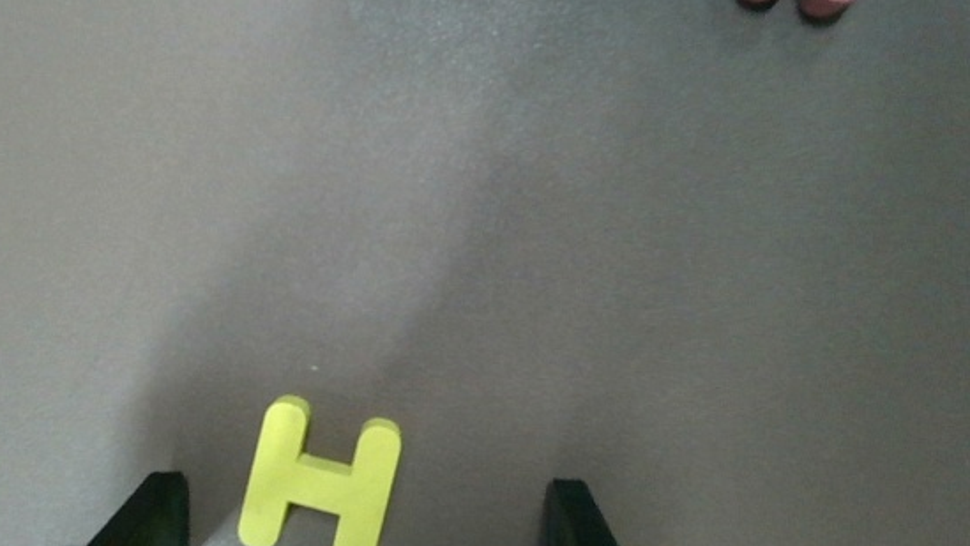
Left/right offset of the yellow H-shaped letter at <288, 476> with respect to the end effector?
15 mm to the left
